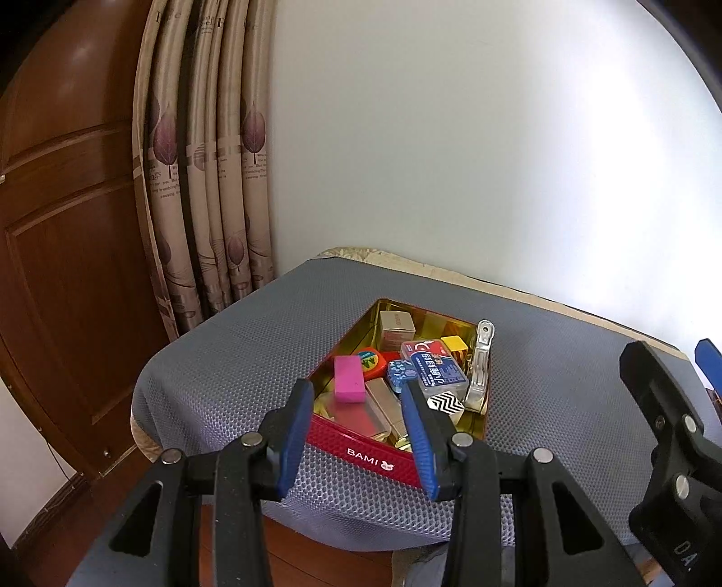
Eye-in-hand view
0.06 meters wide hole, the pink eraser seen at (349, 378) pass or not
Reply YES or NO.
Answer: YES.
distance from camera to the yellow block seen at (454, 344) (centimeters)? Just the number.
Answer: 36.4
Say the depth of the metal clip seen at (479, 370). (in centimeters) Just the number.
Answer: 30.2
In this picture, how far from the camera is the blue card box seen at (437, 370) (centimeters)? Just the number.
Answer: 31.0
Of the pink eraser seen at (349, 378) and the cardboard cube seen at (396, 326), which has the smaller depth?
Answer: pink eraser
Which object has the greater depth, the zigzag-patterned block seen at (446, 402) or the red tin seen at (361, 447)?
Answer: zigzag-patterned block
